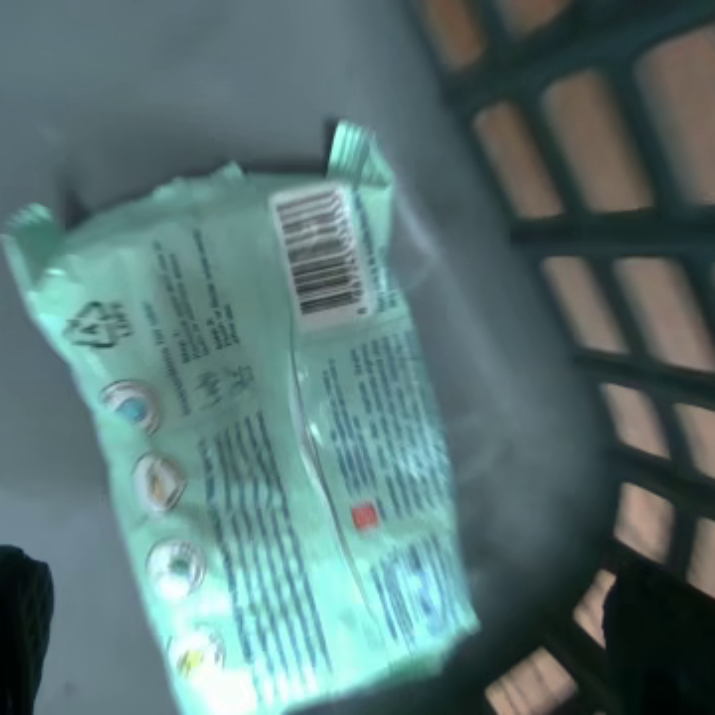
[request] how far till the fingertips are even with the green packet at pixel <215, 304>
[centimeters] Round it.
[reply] 5 centimeters from the fingertips.
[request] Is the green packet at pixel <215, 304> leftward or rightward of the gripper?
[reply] Pretty sure it's left.
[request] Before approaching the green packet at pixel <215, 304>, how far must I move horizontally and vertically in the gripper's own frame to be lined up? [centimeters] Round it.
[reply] It's 2 centimeters left and 3 centimeters up in the gripper's frame.
